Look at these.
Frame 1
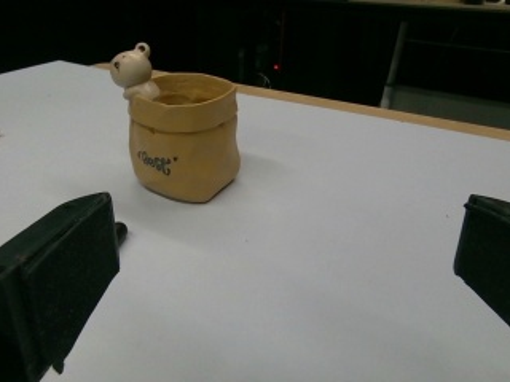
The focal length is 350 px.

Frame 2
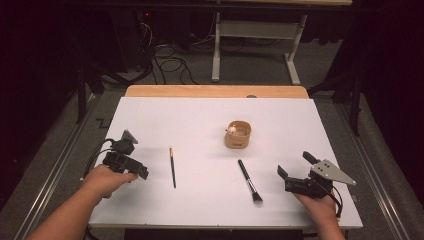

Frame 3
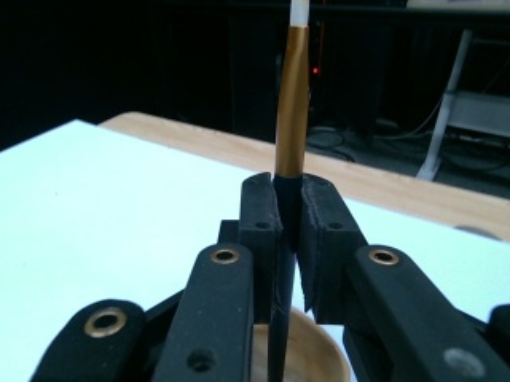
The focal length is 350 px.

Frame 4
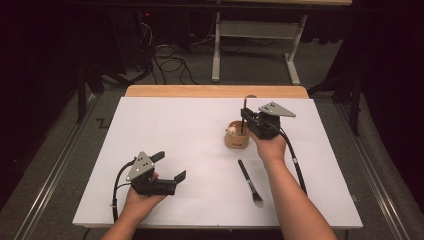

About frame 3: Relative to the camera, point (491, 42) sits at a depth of 1212 mm.
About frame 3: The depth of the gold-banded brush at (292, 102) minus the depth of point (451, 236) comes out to -191 mm.
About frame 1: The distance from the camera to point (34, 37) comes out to 1113 mm.
